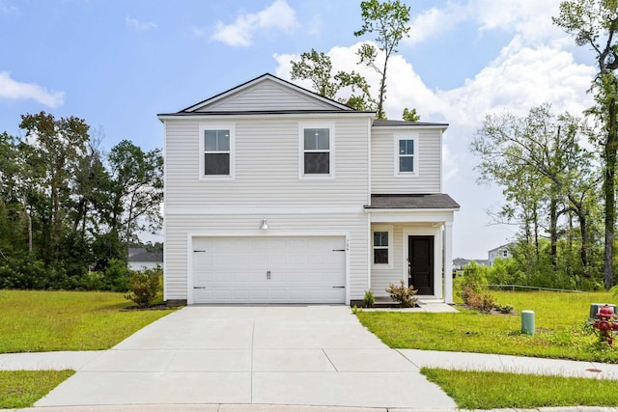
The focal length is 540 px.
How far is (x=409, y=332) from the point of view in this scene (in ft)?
36.7

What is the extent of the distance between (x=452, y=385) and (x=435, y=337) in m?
3.63

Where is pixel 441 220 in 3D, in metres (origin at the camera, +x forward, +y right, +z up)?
(16.11, 3.96, -0.43)

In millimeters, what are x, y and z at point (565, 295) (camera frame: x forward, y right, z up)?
(21625, 10262, -3595)

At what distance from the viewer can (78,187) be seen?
33312 mm

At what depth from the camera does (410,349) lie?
9.62 metres

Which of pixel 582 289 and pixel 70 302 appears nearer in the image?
pixel 70 302

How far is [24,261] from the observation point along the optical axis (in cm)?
2969

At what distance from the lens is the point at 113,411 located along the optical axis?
20.4ft

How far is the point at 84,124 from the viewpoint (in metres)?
33.8

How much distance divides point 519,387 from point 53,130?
32.5 m

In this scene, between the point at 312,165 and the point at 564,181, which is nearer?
the point at 312,165

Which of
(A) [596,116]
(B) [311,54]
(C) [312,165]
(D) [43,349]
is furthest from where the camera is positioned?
(B) [311,54]

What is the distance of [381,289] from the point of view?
702 inches

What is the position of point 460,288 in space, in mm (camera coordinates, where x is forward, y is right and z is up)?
(22250, 6224, -3380)

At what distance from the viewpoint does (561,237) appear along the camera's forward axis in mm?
31969

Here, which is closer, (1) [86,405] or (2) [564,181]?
(1) [86,405]

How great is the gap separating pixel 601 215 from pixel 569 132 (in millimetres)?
4828

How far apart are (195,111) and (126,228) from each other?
21428mm

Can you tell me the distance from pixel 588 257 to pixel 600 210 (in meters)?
2.67

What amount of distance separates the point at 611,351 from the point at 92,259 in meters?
30.3

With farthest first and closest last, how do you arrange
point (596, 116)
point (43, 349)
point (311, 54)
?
point (311, 54), point (596, 116), point (43, 349)

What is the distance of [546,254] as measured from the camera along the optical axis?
1253 inches
